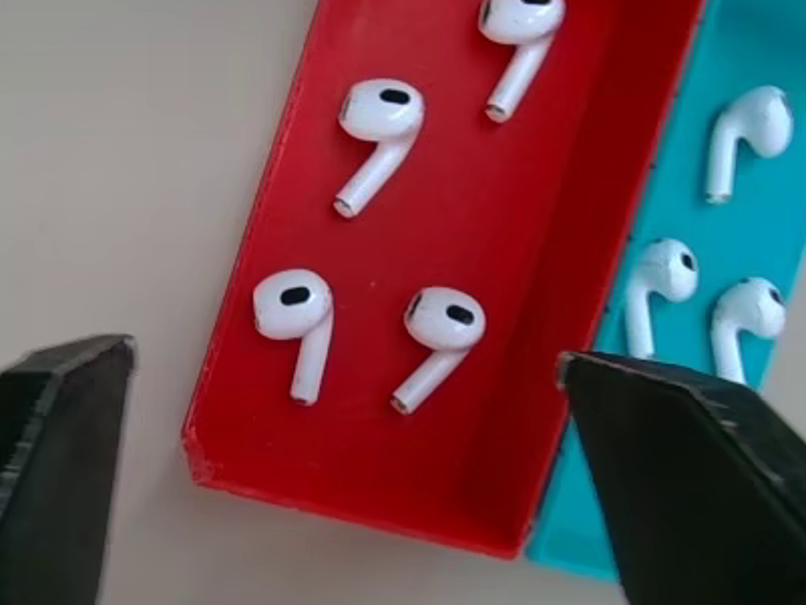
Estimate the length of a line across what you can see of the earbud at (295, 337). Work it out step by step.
Physical size ≈ 1.5 cm
Edge pixels: (266, 337), (330, 337)
Size in pixels = 330 − 266 = 64 px
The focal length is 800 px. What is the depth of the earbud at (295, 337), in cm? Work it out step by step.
Distance from the camera = focal length × physical size ÷ size in pixels = 800 × 1.5 ÷ 64 = 18.8 cm
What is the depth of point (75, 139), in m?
0.174
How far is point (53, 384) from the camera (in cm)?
7.5
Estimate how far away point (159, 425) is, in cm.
18.3
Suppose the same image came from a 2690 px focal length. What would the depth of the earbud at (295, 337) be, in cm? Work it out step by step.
Distance from the camera = focal length × physical size ÷ size in pixels = 2690 × 1.5 ÷ 64 = 63.0 cm
